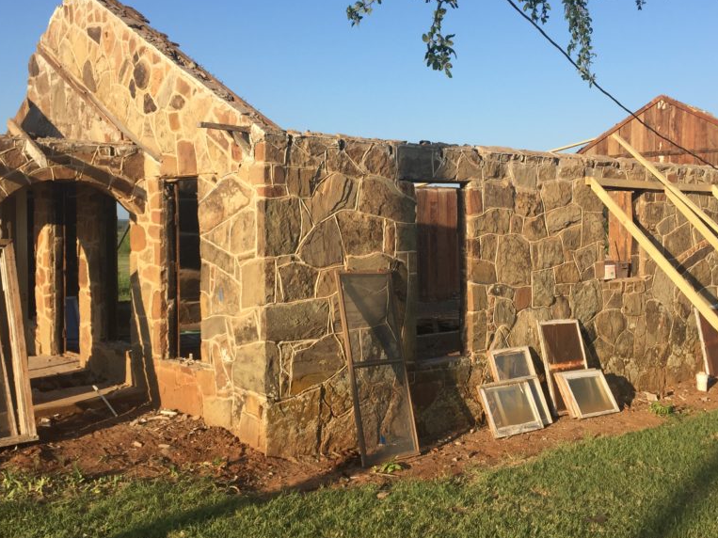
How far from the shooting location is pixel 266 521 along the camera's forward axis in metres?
4.89

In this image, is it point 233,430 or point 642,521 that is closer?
point 642,521

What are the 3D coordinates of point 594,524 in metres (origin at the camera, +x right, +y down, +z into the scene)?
(1.56, 1.70, 4.94)

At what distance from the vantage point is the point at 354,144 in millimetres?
6624

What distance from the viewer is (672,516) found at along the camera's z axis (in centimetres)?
508

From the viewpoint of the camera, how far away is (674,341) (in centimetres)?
928

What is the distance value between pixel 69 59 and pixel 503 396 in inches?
247

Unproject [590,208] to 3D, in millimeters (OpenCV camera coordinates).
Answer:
(2634, -690, 8368)

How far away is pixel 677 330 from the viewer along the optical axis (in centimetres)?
932

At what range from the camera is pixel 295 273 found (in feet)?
20.7

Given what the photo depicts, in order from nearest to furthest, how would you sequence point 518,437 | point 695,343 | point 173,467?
point 173,467 → point 518,437 → point 695,343

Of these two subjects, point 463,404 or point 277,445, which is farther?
point 463,404

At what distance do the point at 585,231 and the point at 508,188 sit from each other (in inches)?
50.5

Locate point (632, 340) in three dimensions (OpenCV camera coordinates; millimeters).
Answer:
(3270, 849, 8799)

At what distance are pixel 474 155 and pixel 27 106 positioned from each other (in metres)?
5.99

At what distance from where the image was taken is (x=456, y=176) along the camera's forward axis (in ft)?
23.8

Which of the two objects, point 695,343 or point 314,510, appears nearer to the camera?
point 314,510

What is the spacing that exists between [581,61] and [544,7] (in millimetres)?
1093

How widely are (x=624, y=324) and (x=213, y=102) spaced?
5.32 meters

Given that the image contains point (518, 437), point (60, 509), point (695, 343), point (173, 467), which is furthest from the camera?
point (695, 343)

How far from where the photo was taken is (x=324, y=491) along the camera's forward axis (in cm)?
557

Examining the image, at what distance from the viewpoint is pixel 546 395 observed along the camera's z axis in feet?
25.7

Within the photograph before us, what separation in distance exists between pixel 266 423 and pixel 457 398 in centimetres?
209
